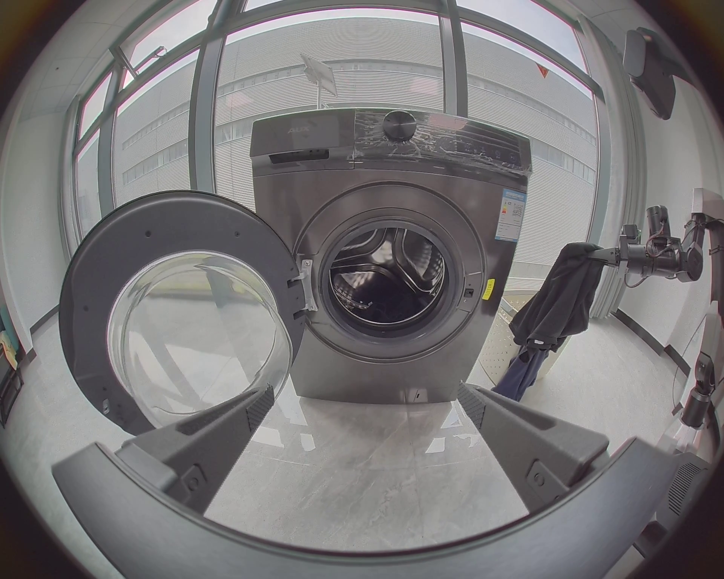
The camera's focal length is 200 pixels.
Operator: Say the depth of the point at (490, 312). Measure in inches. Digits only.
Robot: 17.5
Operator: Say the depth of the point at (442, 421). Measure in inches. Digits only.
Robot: 22.4
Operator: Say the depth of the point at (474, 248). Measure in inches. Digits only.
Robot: 15.1
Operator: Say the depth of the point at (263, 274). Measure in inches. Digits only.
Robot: 12.6
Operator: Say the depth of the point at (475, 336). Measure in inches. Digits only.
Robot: 18.9
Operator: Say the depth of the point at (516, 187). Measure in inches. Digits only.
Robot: 12.3
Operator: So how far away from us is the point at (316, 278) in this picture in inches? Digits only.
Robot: 17.1
